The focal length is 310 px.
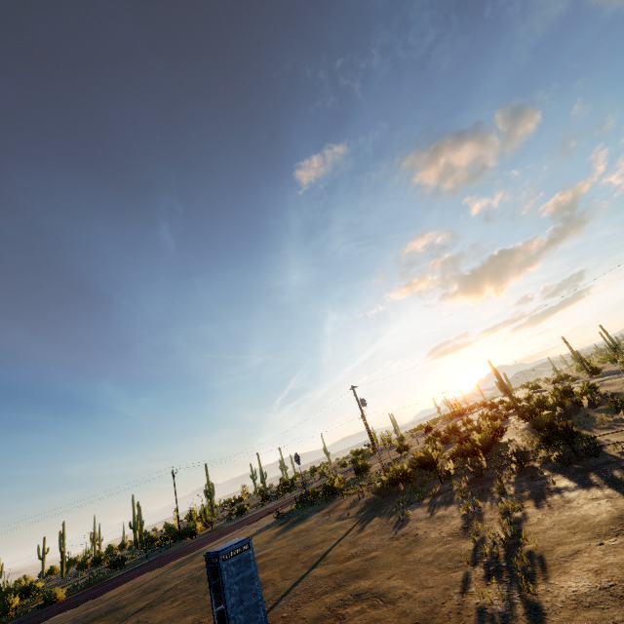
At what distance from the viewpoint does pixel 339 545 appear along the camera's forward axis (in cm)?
1502

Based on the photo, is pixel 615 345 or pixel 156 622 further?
pixel 615 345

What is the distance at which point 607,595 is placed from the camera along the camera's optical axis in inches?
237

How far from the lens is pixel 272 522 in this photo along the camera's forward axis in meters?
28.1

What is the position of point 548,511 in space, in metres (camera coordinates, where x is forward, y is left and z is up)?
(10.65, -8.07, -6.81)

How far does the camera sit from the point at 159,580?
20.9 meters

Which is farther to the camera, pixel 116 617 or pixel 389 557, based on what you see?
pixel 116 617

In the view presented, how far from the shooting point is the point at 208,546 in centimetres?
2750

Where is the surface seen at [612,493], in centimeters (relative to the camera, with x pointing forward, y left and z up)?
(1022, -985, -596)

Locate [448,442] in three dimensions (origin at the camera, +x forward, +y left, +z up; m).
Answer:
(39.06, -17.03, -16.30)

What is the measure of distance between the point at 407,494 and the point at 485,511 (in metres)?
8.84

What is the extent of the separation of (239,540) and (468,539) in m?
7.86

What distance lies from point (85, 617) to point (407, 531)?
20.1 meters

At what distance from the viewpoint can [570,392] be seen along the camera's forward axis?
40.0m

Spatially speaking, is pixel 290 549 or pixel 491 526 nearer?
pixel 491 526

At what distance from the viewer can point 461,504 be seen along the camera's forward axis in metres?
13.7

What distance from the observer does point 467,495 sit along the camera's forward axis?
15.8m

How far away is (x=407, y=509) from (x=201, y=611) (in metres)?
10.8

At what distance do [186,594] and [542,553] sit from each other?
17011 mm

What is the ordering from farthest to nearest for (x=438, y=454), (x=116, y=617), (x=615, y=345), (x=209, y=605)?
(x=615, y=345), (x=438, y=454), (x=116, y=617), (x=209, y=605)

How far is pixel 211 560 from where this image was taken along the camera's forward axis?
849 cm

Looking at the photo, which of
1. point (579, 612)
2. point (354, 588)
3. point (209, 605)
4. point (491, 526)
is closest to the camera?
point (579, 612)

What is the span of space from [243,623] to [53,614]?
25.5 metres
